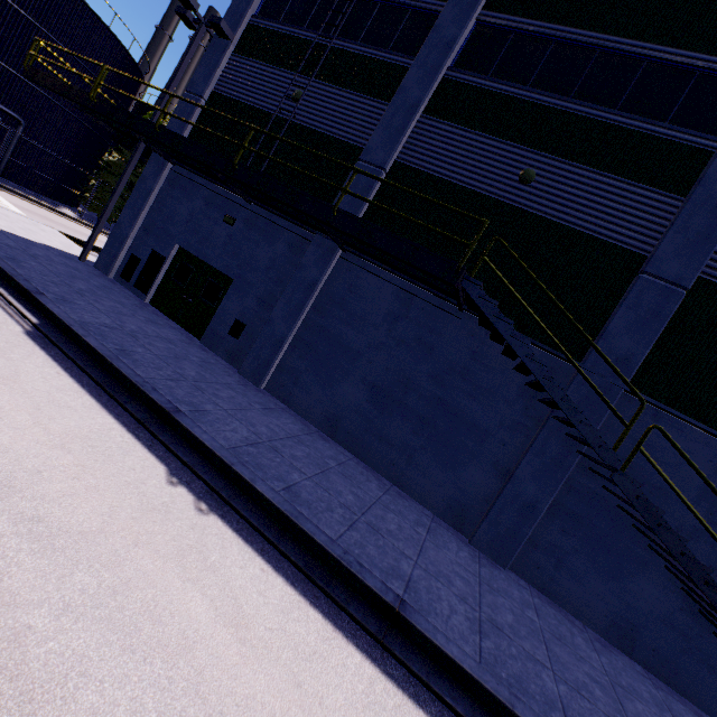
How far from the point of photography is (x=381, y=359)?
10.0 m

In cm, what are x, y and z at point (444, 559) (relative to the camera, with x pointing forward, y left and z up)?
(711, -170, -399)

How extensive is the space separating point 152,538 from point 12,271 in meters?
8.59

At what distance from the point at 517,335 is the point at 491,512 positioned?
4.59 meters

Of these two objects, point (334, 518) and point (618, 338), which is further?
point (618, 338)

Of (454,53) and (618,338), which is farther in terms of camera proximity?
(454,53)

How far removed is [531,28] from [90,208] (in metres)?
33.3

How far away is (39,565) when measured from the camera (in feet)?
10.7

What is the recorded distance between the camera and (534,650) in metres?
5.88

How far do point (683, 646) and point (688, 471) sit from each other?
3.53 metres

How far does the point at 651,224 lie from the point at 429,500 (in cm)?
843

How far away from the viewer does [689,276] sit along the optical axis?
7.82 metres

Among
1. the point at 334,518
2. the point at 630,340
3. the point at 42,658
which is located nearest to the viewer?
the point at 42,658

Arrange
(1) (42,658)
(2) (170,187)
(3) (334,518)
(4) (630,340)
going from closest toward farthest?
(1) (42,658) → (3) (334,518) → (4) (630,340) → (2) (170,187)

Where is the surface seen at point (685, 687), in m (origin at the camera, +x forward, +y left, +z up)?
(7.25, -6.60, -6.65)

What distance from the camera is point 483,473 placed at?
886 centimetres

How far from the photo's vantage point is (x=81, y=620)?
120 inches

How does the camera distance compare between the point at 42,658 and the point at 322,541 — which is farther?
the point at 322,541

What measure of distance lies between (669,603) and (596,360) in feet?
17.1

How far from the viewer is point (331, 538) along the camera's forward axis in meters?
5.62

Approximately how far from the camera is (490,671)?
4.82m

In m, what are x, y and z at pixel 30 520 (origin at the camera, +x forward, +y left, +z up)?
(3.60, 3.29, -1.63)

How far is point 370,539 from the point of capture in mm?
6285
